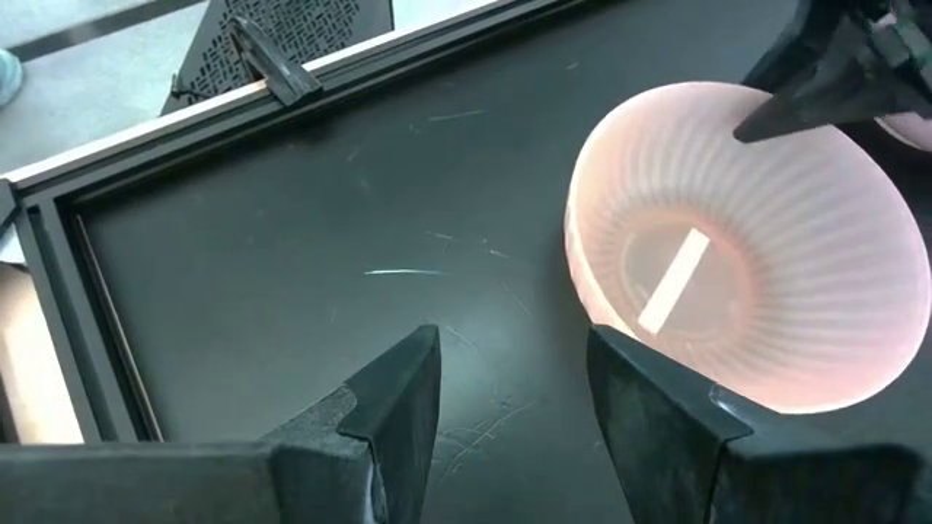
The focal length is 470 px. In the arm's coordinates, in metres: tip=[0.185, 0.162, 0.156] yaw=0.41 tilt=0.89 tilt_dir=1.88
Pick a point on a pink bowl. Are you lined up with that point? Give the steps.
Pink bowl: at (736, 262)
Where the gripper would land if lowered vertically: (458, 452)
Error right in the picture ≈ 0.168 m
Error up in the picture ≈ 0.108 m
Picture right, in the arm's axes = (cos(yaw), sin(yaw)) = (cos(0.41), sin(0.41)) = (0.917, 0.399)
Picture up, in the arm's axes = (-sin(yaw), cos(yaw)) = (-0.399, 0.917)
Move = error right × picture right + error up × picture up = 0.168 × (0.917, 0.399) + 0.108 × (-0.399, 0.917) = (0.111, 0.166) m
Goal = tip + move = (0.185, 0.162) + (0.111, 0.166) = (0.296, 0.328) m
Length of the move = √(0.111² + 0.166²) = 0.200 m
Lined up (within 0.02 m)? 0.200 ≥ 0.02, so no
